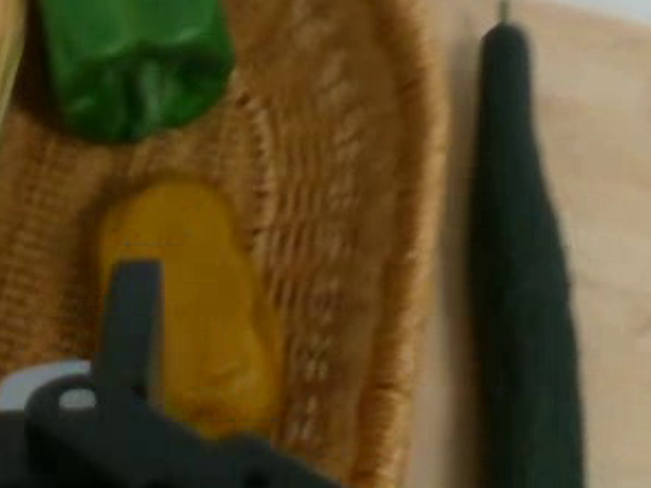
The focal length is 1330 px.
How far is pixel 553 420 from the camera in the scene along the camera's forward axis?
0.441 m

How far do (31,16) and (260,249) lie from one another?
0.117 m

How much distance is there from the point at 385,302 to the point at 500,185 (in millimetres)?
87

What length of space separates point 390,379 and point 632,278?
150 mm

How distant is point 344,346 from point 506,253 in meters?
0.073

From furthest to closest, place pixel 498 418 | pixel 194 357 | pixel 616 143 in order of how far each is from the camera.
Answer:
1. pixel 616 143
2. pixel 498 418
3. pixel 194 357

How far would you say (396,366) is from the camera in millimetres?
391

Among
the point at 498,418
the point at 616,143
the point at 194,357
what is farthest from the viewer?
the point at 616,143

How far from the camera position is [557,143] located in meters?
0.524

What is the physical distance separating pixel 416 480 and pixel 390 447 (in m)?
0.083

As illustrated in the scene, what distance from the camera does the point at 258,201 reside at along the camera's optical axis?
0.479 m

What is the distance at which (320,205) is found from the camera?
0.474 m

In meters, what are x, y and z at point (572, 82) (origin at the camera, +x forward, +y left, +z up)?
(0.537, -0.099, 0.065)

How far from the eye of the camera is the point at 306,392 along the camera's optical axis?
0.434 meters

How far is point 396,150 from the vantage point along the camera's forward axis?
44.1 cm

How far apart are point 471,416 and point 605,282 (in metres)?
0.077

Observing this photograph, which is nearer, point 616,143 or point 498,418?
point 498,418

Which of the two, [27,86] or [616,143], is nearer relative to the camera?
[27,86]

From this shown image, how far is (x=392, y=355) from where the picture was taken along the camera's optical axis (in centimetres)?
39.6

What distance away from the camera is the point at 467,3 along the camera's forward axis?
543mm

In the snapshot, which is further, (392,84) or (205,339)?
(392,84)

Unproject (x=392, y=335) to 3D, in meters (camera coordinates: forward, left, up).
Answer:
(0.401, -0.020, -0.027)

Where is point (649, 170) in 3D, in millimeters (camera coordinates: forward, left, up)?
(527, -125, 29)
